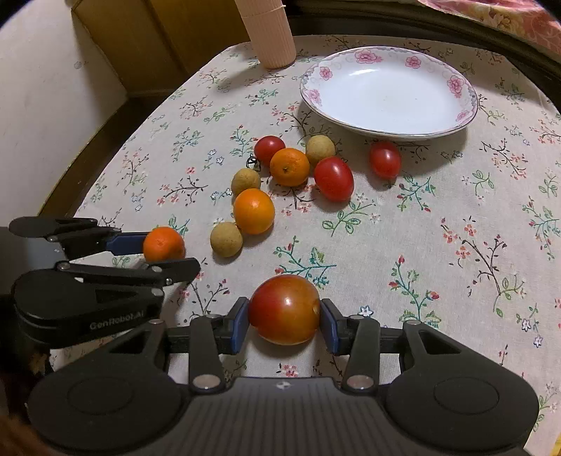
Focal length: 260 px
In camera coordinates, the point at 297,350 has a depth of one hundred fifty-eight millimetres.
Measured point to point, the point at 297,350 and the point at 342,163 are one hundred thirty-three millimetres apart.
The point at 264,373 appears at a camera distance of one hundred fifty-seven millimetres.
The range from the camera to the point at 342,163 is one hundred eighty-two millimetres.
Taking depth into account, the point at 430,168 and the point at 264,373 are two hundred two millimetres apart.
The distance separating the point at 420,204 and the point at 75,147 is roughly one thousand ninety-five millimetres.
